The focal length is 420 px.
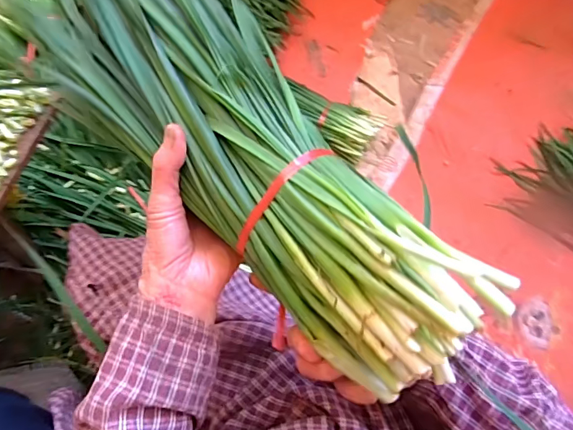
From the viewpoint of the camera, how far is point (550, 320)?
89.1cm

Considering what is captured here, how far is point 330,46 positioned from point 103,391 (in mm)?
1037

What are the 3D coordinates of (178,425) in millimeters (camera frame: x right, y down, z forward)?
(-74, 141, 279)

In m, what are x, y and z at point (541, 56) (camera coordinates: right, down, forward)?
(0.686, -0.433, 1.198)

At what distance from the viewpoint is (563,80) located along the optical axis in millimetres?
1176

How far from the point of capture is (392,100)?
1.064m

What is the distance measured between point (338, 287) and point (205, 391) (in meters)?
0.128

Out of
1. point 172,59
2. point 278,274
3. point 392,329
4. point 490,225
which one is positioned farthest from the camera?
point 490,225

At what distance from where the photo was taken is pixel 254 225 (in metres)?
0.261

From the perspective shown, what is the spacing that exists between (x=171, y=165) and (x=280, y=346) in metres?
0.142

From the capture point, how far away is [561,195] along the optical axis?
100.5cm

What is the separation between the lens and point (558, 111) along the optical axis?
1.117 meters

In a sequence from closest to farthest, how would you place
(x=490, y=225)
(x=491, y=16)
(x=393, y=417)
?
(x=393, y=417) → (x=490, y=225) → (x=491, y=16)

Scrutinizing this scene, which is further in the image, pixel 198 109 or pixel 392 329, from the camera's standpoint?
pixel 198 109

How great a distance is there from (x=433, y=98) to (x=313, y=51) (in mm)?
323

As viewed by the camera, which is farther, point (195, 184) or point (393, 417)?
point (393, 417)

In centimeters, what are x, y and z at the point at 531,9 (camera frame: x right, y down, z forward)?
(68.2, -58.0, 123.4)

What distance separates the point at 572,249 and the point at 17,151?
1.055 meters

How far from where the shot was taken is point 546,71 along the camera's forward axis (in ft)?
3.885

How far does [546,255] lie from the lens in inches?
36.71

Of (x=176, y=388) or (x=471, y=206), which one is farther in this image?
(x=471, y=206)

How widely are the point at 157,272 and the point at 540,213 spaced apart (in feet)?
3.123

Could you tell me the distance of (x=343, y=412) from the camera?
37.2 cm
